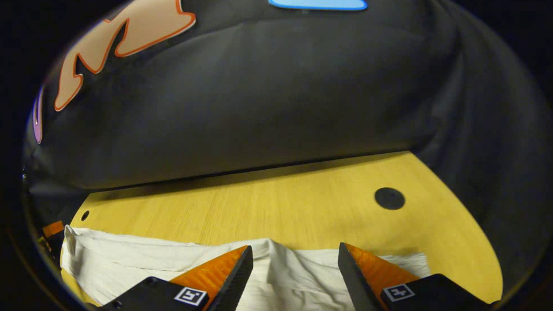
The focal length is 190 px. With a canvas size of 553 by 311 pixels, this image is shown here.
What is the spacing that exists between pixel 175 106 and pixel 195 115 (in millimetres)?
40

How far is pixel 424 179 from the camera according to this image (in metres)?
0.264

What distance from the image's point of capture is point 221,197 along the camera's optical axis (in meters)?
0.317

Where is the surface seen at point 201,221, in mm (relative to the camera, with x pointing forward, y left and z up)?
(264, 127, -120)

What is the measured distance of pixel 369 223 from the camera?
0.702 feet

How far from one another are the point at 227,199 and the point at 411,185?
33.9 centimetres

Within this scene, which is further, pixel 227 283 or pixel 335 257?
pixel 335 257

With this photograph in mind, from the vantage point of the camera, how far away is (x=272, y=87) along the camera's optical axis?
250 millimetres

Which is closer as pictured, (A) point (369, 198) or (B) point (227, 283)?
(B) point (227, 283)

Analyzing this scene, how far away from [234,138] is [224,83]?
102mm

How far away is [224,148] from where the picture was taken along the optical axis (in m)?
0.301

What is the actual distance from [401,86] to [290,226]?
1.111ft

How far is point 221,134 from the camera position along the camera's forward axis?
0.284m

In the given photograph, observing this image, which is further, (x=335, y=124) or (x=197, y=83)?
(x=335, y=124)

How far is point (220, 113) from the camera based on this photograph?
26.3 cm

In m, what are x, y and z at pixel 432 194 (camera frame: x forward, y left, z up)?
(0.225, -0.274, -0.070)

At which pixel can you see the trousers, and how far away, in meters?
(157, 257), 0.189 meters

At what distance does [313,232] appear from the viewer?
0.725ft
